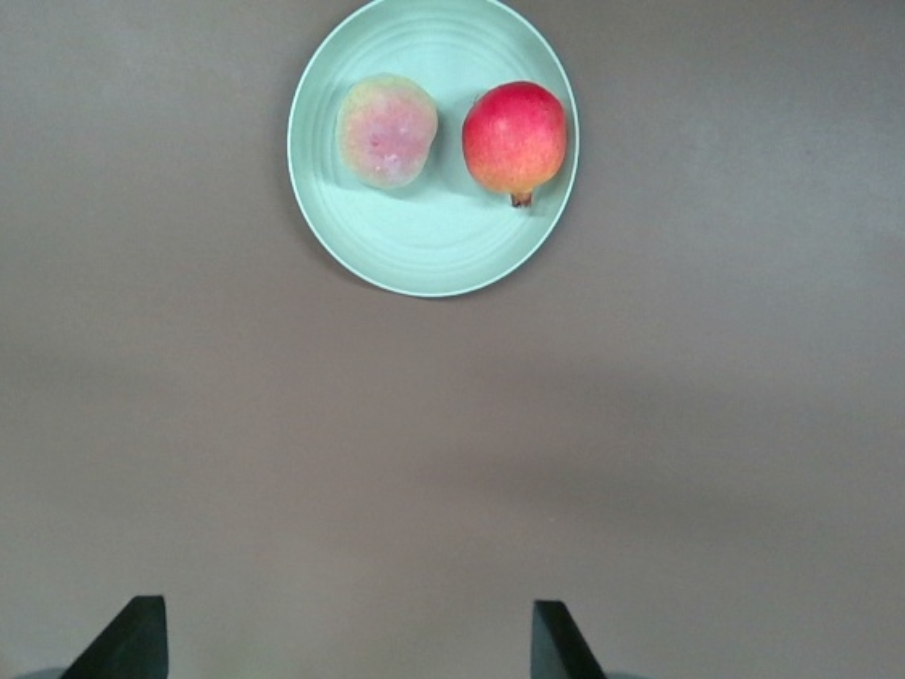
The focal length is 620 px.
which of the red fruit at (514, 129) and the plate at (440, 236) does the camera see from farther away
the plate

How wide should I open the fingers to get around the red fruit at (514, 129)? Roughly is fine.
about 7 cm

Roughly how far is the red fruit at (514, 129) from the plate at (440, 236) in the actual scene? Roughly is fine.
about 11 cm

